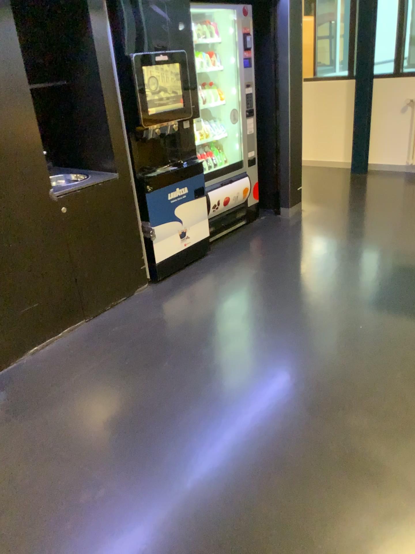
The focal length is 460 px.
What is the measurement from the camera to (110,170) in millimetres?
2877

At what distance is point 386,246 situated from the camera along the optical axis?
355 cm

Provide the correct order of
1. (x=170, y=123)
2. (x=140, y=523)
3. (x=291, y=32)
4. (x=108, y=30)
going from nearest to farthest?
(x=140, y=523) < (x=108, y=30) < (x=170, y=123) < (x=291, y=32)

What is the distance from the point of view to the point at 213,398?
2.16 meters

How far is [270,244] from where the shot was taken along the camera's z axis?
3828 mm

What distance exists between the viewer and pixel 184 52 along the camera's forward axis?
307cm

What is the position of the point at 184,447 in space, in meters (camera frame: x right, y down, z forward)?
(-0.09, 0.73, 1.90)

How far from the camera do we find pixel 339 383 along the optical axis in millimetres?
2180

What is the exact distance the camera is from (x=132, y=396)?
222 cm

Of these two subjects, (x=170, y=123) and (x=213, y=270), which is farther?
(x=213, y=270)

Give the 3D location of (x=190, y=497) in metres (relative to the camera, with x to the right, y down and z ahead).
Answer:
(-0.06, 0.83, 1.68)

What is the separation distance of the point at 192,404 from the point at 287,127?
2.89m

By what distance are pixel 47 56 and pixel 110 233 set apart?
1.17 meters

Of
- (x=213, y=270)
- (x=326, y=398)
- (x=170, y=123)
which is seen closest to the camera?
(x=326, y=398)

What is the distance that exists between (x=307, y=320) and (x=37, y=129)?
2.21 metres

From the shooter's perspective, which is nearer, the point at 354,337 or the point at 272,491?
the point at 272,491

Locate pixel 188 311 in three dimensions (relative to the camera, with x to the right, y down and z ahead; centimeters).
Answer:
(-12, 26, 292)

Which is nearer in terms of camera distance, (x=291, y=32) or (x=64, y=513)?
(x=64, y=513)

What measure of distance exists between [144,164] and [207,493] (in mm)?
2153

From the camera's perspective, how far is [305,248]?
3686 millimetres

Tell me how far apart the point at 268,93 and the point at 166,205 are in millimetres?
1540

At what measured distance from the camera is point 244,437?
1921 millimetres

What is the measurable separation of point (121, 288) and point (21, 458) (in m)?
1.39
